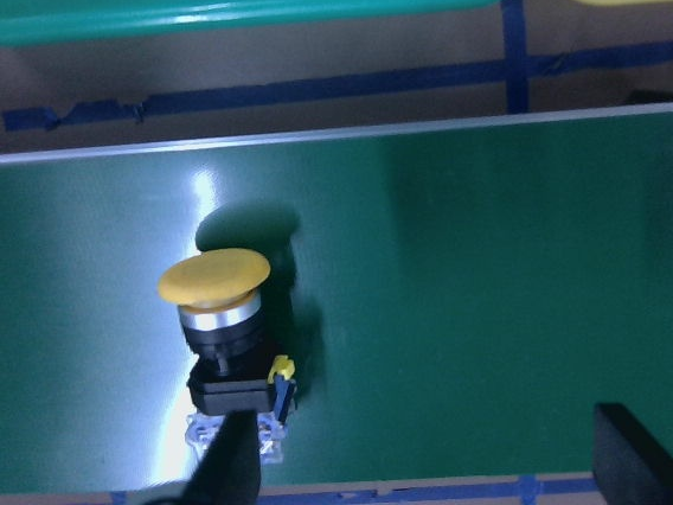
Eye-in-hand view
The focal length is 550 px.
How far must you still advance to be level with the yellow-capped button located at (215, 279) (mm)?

About 34 mm.

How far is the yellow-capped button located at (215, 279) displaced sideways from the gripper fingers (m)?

Best guess: 0.069 m left.

